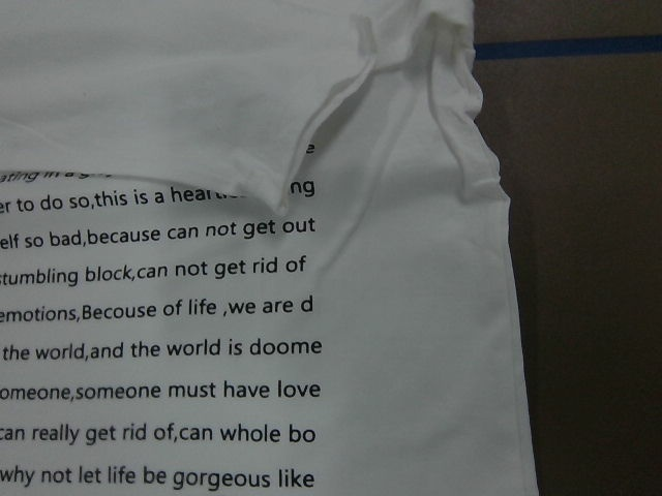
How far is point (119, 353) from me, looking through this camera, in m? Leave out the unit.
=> 0.267
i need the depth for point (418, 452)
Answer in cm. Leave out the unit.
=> 24.0
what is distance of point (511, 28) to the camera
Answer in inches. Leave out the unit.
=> 10.6
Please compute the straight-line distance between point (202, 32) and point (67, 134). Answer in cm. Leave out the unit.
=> 10.4
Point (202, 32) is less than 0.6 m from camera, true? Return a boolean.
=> true
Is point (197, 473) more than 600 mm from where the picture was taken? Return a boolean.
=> false
